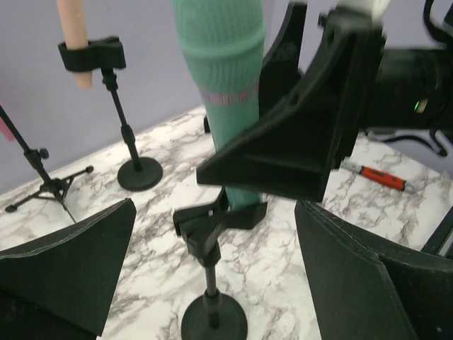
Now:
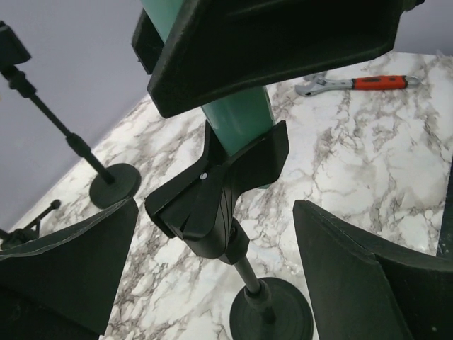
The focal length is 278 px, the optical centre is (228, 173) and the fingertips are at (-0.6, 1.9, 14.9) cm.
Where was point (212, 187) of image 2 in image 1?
[213, 220]
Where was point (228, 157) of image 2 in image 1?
[228, 209]
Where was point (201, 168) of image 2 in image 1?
[211, 207]
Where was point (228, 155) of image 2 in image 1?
[229, 207]
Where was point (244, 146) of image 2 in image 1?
[239, 206]
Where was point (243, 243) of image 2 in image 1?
[216, 257]
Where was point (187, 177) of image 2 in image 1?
[202, 209]
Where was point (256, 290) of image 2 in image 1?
[213, 294]
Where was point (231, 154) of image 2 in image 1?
[231, 208]
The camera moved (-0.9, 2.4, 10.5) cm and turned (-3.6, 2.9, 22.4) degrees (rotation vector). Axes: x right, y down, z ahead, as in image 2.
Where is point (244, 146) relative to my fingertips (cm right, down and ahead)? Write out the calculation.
In image 1: (239, 206)
Lens distortion: small
Without the rotation = (239, 206) rotated by (3.6, -2.9, -22.4) degrees = (234, 185)
Parallax in y = 185 - 146 = 39 px
Pixels from centre = 185 - 173 = 12 px
Depth = (focal length * move down - pixels from centre * move ahead) / parallax = (278 * 2.4 - 12 * 10.5) / 39 = (667.2 - 126) / 39 = 541.2 / 39 = 13.9 cm
Right of the camera = (x - centre x) * depth / focal length = (244 - 228) * 13.9 / 278 = 0.8 cm
Down from the camera = (y - centre y) * depth / focal length = (146 - 173) * 13.9 / 278 = -1.4 cm
From the fingertips = (right, down, depth) - fingertips = (0.8, -1.4, 13.9) - (-0.6, 1.9, 14.9) = (1.4, -3.3, -1.0) cm
Would closing now pinch that exact spot? no
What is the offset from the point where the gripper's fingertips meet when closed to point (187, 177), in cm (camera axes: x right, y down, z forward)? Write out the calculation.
In image 1: (202, 209)
Lens distortion: small
Without the rotation = (202, 209) rotated by (3.6, -2.9, -22.4) degrees = (201, 202)
Parallax in y = 202 - 177 = 25 px
Pixels from centre = 202 - 173 = 29 px
Depth = (focal length * move down - pixels from centre * move ahead) / parallax = (278 * 2.4 - 29 * 10.5) / 25 = (667.2 - 304.5) / 25 = 362.7 / 25 = 14.5 cm
Right of the camera = (x - centre x) * depth / focal length = (187 - 228) * 14.5 / 278 = -2.1 cm
Down from the camera = (y - centre y) * depth / focal length = (177 - 173) * 14.5 / 278 = 0.2 cm
From the fingertips = (right, down, depth) - fingertips = (-2.1, 0.2, 14.5) - (-0.6, 1.9, 14.9) = (-1.5, -1.7, -0.4) cm
Would closing now pinch that exact spot? maybe
